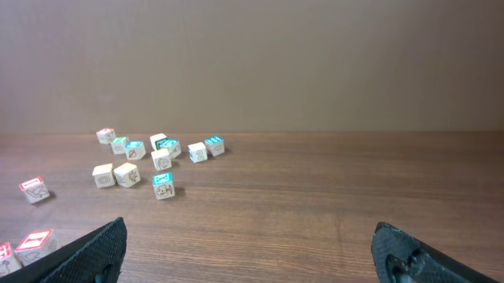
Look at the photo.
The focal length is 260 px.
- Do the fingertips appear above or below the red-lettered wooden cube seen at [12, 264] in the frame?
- The fingertips appear above the red-lettered wooden cube seen at [12, 264] in the frame.
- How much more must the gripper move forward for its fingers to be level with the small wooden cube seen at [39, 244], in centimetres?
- Estimated 15.0 cm.
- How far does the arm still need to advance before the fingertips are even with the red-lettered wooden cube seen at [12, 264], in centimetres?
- 13.6 cm more.
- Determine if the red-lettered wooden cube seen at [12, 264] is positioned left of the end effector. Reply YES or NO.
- YES.
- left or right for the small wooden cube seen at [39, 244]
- I'm going with left.
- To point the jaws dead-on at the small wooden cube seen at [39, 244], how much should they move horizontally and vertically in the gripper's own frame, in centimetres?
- Move the gripper 25.3 cm left and 16.8 cm down.
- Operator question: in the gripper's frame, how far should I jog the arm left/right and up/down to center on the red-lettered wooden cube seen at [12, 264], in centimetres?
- Go 27.7 cm left and 18.4 cm down.
